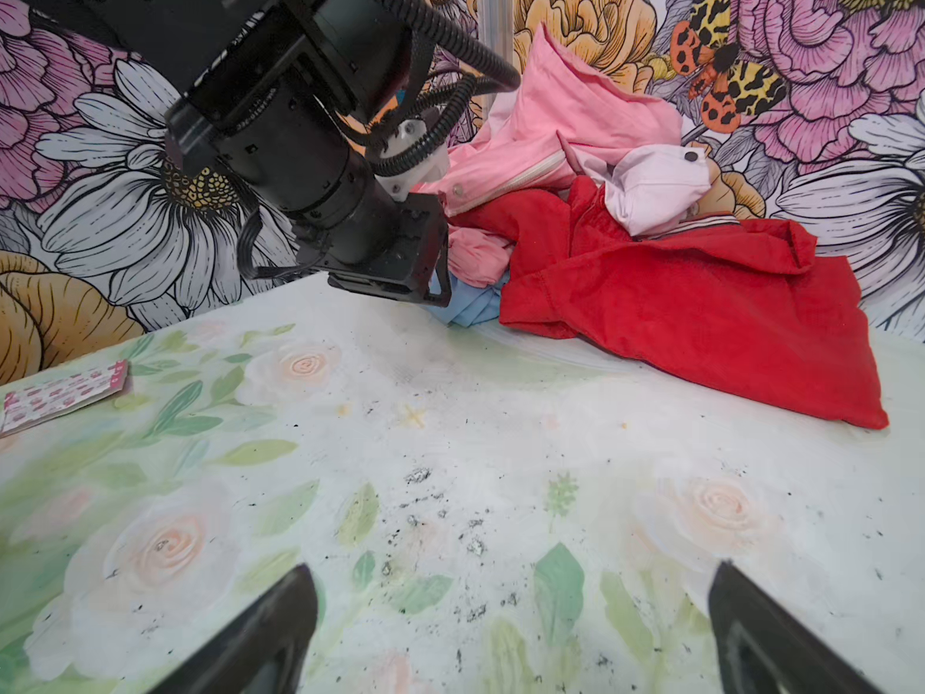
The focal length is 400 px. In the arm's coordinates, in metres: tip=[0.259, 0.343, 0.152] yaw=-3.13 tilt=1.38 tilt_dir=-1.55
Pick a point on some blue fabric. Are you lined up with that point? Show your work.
Blue fabric: at (473, 306)
Going straight down, the gripper lands: below the picture
Gap right in the picture ~ -0.039 m
Gap up in the picture ~ 0.319 m
Picture right, in the arm's axes = (cos(yaw), sin(yaw)) = (cos(-3.13), sin(-3.13)) = (-1.000, -0.012)
Picture up, in the arm's axes = (-sin(yaw), cos(yaw)) = (0.012, -1.000)
Move = gap right * picture right + gap up * picture up = -0.039 * (-1.000, -0.012) + 0.319 * (0.012, -1.000) = (0.043, -0.319) m
Target = tip + move = (0.259, 0.343) + (0.043, -0.319) = (0.302, 0.024) m
Length of the move = sqrt(0.043**2 + (-0.319)**2) = 0.322 m
Lined up (within 0.02 m)? 0.322 >= 0.02, so no
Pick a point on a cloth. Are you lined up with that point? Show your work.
Cloth: at (721, 304)
Going straight down, the gripper lands: below the picture
Gap right in the picture ~ 0.199 m
Gap up in the picture ~ 0.280 m
Picture right, in the arm's axes = (cos(yaw), sin(yaw)) = (cos(-3.13), sin(-3.13)) = (-1.000, -0.012)
Picture up, in the arm's axes = (-sin(yaw), cos(yaw)) = (0.012, -1.000)
Move = gap right * picture right + gap up * picture up = 0.199 * (-1.000, -0.012) + 0.280 * (0.012, -1.000) = (-0.196, -0.282) m
Target = tip + move = (0.259, 0.343) + (-0.196, -0.282) = (0.063, 0.061) m
Length of the move = sqrt((-0.196)**2 + (-0.282)**2) = 0.343 m
Lined up (within 0.02 m)? 0.343 >= 0.02, so no
